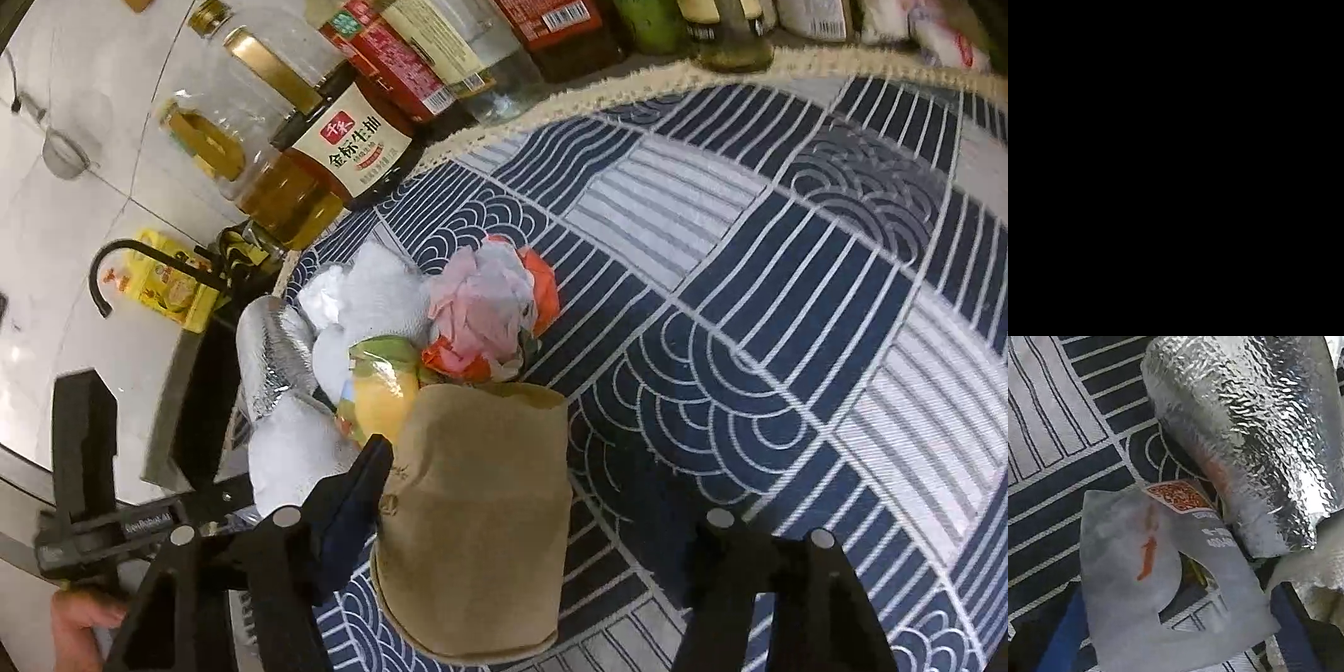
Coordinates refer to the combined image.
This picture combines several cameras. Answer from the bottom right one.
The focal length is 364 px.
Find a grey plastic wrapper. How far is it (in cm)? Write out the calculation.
Pixel: (1133, 575)
Edges: (1085, 607), (1240, 552)
Size in the image = sqrt((1240 - 1085)**2 + (607 - 552)**2) = 164 px
True size ~ 5.3 cm
Distance from the camera = focal length * true size / size in the image = 364 * 5.3 / 164 = 11.8 cm
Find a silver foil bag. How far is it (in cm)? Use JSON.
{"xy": [1250, 423], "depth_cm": 11.1}
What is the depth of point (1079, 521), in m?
0.136
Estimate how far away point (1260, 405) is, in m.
0.110
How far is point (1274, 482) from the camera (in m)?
0.112
